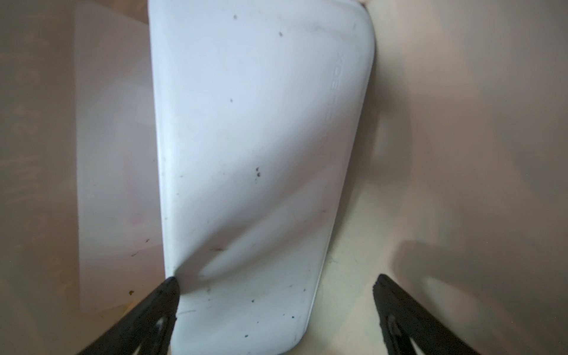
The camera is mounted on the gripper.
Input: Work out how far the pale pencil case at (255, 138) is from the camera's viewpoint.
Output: Around 8.2 cm.
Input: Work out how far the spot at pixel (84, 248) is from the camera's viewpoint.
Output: Around 15.0 cm.
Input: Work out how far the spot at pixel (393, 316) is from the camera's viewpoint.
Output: Around 8.3 cm.
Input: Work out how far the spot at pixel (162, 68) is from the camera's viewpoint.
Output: Around 6.8 cm.
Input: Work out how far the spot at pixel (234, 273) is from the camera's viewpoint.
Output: Around 10.7 cm.
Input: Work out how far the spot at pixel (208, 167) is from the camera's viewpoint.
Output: Around 8.2 cm.
